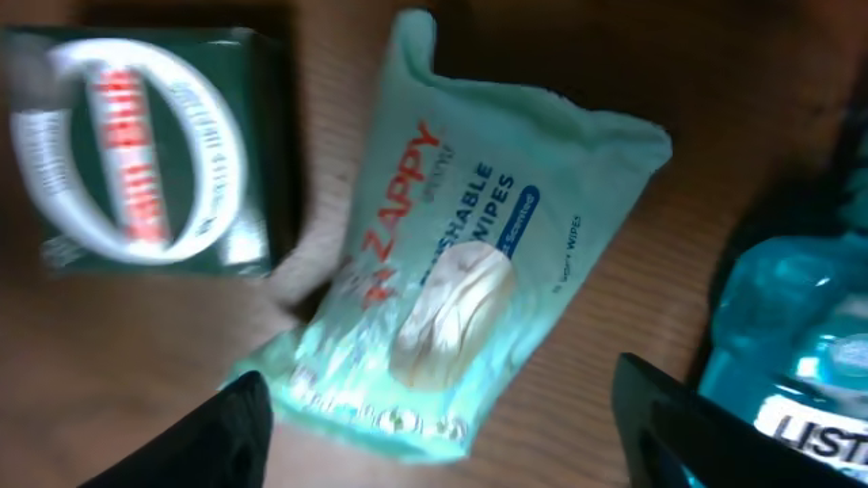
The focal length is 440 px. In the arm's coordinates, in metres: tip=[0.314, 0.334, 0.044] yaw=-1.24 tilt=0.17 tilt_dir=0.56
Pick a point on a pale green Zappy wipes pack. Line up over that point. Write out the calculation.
Pale green Zappy wipes pack: pixel (461, 258)
Where the gripper would land: (432, 362)
Offset right in the picture: about 0.006 m
Offset up in the picture: about 0.027 m
Picture right, in the arm's axes = (cos(yaw), sin(yaw)) = (cos(-1.24), sin(-1.24)) = (0.325, -0.946)
Picture up, in the arm's axes = (-sin(yaw), cos(yaw)) = (0.946, 0.325)
Move = offset right * picture right + offset up * picture up = 0.006 * (0.325, -0.946) + 0.027 * (0.946, 0.325) = (0.027, 0.003) m
New position = tip + move = (0.314, 0.334) + (0.027, 0.003) = (0.341, 0.337) m
Length of the move = sqrt(0.027^2 + 0.003^2) = 0.027 m
Lined up before the move (within 0.02 m)? 0.027 >= 0.02, so no
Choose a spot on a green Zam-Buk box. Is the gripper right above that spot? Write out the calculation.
Green Zam-Buk box: pixel (136, 149)
Where the gripper would land: (432, 362)
Offset right in the picture: about -0.073 m
Offset up in the picture: about 0.052 m
Picture right, in the arm's axes = (cos(yaw), sin(yaw)) = (cos(-1.24), sin(-1.24)) = (0.325, -0.946)
Picture up, in the arm's axes = (-sin(yaw), cos(yaw)) = (0.946, 0.325)
Move = offset right * picture right + offset up * picture up = -0.073 * (0.325, -0.946) + 0.052 * (0.946, 0.325) = (0.025, 0.086) m
New position = tip + move = (0.314, 0.334) + (0.025, 0.086) = (0.339, 0.420) m
Length of the move = sqrt(0.025^2 + 0.086^2) = 0.090 m
Lined up (within 0.02 m)? 0.090 >= 0.02, so no
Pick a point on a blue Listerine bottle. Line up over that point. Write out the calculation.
Blue Listerine bottle: pixel (800, 353)
Where the gripper would land: (432, 362)
Offset right in the picture: about 0.094 m
Offset up in the picture: about 0.003 m
Picture right, in the arm's axes = (cos(yaw), sin(yaw)) = (cos(-1.24), sin(-1.24)) = (0.325, -0.946)
Picture up, in the arm's axes = (-sin(yaw), cos(yaw)) = (0.946, 0.325)
Move = offset right * picture right + offset up * picture up = 0.094 * (0.325, -0.946) + 0.003 * (0.946, 0.325) = (0.033, -0.088) m
New position = tip + move = (0.314, 0.334) + (0.033, -0.088) = (0.347, 0.246) m
Length of the move = sqrt(0.033^2 + (-0.088)^2) = 0.094 m
Lined up before the move (within 0.02 m)? 0.094 >= 0.02, so no
